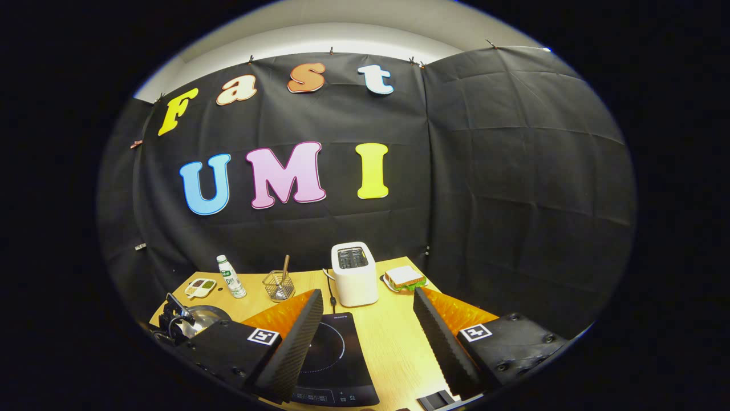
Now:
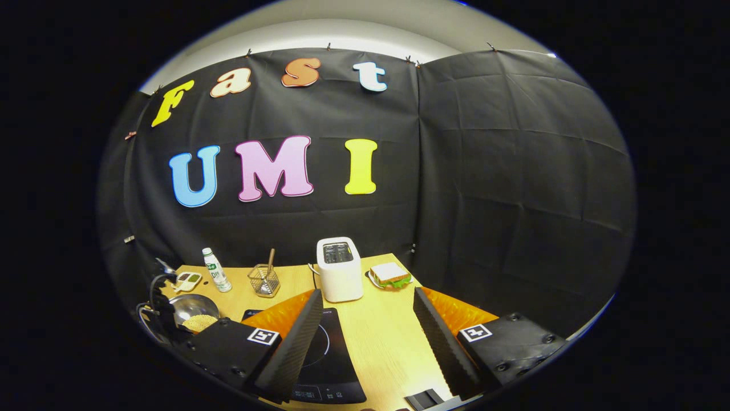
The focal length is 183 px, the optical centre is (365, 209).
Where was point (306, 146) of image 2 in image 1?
[317, 152]
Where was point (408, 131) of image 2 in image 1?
[417, 133]
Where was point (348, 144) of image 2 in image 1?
[358, 148]
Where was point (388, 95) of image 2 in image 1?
[395, 97]
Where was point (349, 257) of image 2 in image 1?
[364, 261]
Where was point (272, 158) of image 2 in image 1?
[284, 165]
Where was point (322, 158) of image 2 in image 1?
[333, 164]
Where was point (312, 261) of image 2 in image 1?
[327, 267]
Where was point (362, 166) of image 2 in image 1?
[374, 171]
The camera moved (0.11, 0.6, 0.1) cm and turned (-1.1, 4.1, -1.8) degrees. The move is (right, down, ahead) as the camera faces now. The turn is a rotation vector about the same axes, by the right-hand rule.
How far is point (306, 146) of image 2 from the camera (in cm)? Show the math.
In image 1: (317, 152)
Lens distortion: too large to triangulate
Depth by eye ~ 83.5 cm
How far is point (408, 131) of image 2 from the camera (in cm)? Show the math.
In image 1: (417, 133)
Lens distortion: too large to triangulate
Depth by eye ~ 104.2 cm
